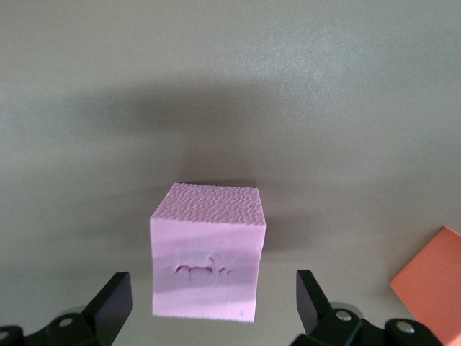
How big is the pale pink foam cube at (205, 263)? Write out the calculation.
Actual size: about 8.1 cm
Endpoints: (202, 318), (210, 186)
Size in pixels = sqrt((210 - 202)^2 + (318 - 186)^2) = 132 px
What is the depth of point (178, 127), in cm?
18.8
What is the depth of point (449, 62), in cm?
17.2
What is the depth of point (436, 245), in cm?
19.9
